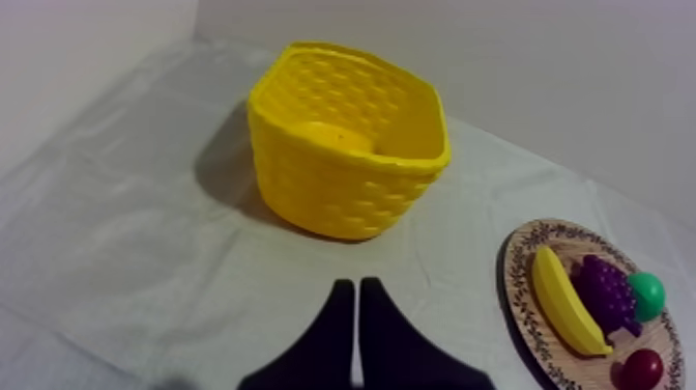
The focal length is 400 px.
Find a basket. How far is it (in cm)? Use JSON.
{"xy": [356, 119], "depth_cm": 53.3}
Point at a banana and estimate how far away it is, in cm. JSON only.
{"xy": [578, 329], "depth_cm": 34.8}
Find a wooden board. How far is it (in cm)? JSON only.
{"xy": [561, 360], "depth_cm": 33.5}
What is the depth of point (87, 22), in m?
0.413
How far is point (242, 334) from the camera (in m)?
0.298
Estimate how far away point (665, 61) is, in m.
0.516
